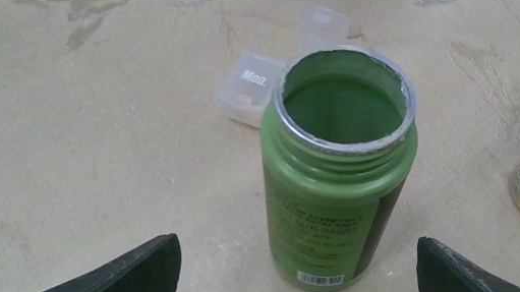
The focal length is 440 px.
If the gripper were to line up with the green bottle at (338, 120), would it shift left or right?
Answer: Right.
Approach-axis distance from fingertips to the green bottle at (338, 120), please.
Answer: 3.8 cm.
